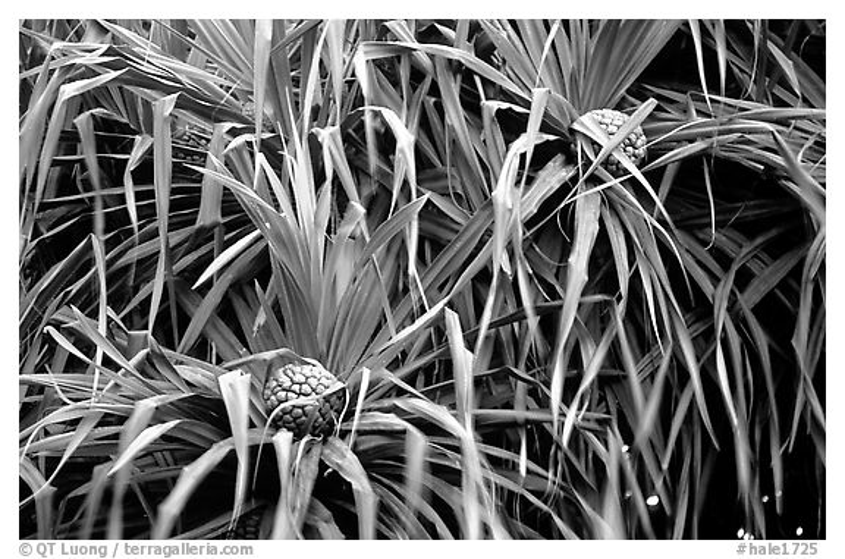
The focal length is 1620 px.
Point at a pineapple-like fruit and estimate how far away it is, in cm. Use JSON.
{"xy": [308, 389], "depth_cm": 353.7}
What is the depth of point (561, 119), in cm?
379.9
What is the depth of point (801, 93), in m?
4.001
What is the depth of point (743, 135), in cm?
375.9
